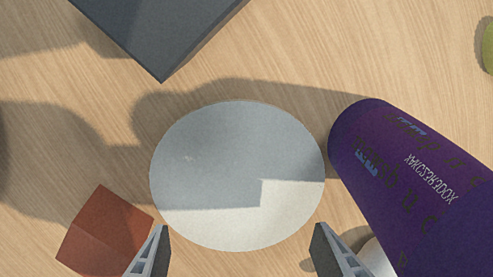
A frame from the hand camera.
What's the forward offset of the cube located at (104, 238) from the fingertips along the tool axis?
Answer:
0.6 centimeters
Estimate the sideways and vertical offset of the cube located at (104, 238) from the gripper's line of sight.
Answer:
left: 6.5 centimeters, down: 0.9 centimeters
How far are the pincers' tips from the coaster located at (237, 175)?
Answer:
3.5 centimeters
